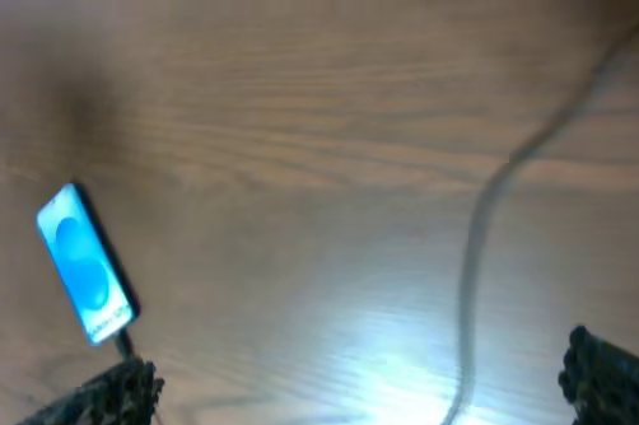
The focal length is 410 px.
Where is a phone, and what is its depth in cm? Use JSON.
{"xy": [73, 234], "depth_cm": 42.0}
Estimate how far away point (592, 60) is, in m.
0.26
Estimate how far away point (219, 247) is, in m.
0.37
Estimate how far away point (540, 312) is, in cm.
27.4
